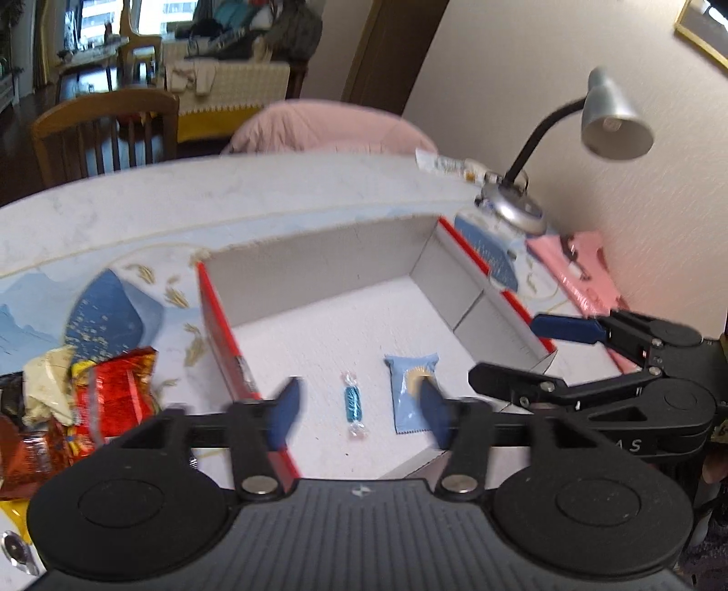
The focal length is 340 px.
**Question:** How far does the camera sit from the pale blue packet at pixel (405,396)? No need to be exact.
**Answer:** Approximately 13 in.

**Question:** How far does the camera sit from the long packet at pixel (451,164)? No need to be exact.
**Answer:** Approximately 30 in.

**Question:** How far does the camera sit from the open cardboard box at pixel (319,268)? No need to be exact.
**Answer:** Approximately 14 in.

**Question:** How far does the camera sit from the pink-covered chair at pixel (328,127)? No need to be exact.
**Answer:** Approximately 29 in.

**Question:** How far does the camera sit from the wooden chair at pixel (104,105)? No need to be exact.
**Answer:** Approximately 23 in.

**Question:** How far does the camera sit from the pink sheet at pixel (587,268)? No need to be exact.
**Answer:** Approximately 26 in.

